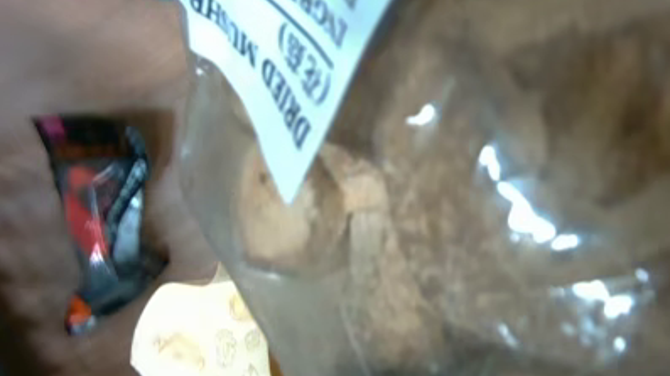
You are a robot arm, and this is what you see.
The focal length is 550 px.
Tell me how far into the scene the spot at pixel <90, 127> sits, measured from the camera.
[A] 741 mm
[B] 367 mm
B
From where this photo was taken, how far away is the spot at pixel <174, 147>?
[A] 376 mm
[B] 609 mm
A
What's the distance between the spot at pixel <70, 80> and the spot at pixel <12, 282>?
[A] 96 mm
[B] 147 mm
B
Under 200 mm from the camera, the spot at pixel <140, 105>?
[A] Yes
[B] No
B
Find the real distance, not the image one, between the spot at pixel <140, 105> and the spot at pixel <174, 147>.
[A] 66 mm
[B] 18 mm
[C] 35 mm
C
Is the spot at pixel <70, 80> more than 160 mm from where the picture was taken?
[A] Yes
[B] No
A
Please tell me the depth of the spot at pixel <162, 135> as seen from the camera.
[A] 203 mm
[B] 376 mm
B
